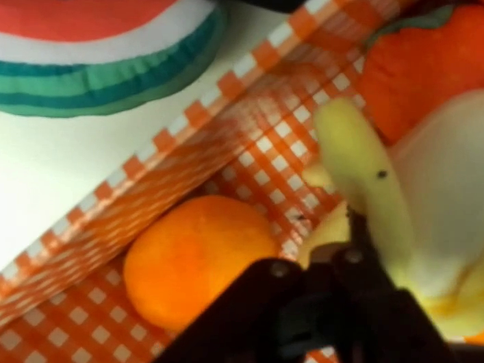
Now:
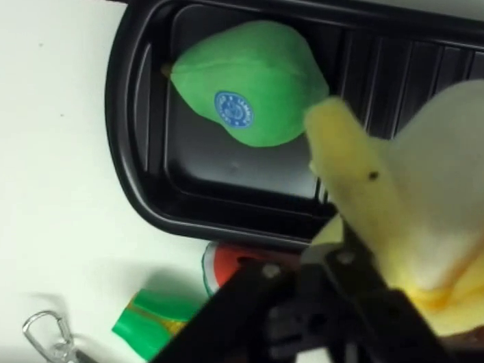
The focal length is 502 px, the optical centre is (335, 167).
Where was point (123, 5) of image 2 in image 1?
out of view
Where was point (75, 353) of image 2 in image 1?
out of view
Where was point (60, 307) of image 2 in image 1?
out of view
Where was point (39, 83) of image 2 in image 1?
out of view
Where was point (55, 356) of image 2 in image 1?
out of view
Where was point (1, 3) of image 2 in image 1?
out of view
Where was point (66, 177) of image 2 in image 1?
out of view
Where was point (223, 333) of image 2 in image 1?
on the gripper
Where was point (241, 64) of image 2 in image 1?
out of view
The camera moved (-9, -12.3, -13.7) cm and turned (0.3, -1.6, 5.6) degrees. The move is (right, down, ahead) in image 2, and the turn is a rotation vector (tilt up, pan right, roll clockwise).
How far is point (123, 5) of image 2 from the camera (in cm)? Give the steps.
Match in image 1: out of view, so can't triangulate
Depth ≈ 29.7 cm
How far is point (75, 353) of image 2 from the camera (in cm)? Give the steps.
Match in image 1: out of view, so can't triangulate
Depth ≈ 37.8 cm
